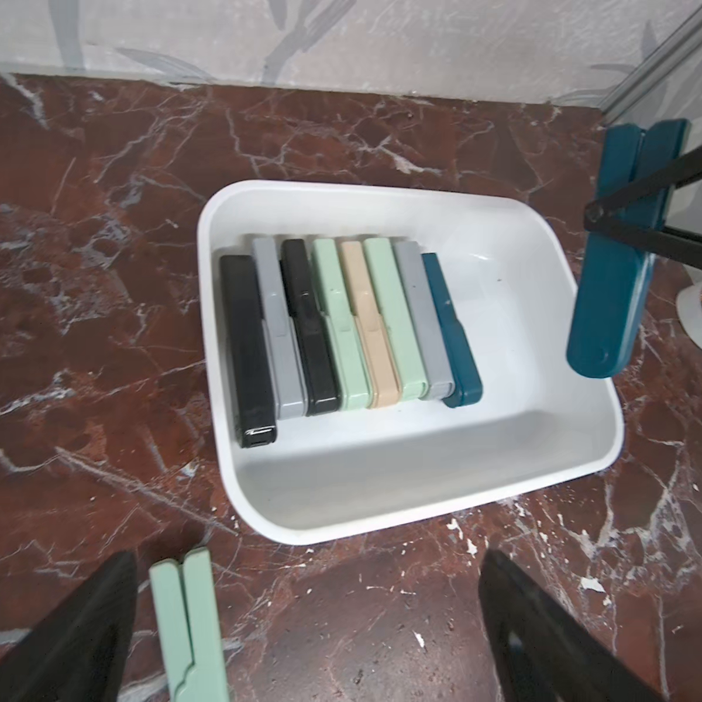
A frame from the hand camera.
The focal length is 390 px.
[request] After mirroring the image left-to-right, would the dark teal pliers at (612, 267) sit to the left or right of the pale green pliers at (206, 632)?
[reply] left
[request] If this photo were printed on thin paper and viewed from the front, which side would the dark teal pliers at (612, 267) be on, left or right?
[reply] right
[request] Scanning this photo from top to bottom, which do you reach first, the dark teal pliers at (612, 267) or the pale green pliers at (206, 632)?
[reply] the dark teal pliers
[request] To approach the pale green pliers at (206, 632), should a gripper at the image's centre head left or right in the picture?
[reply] left
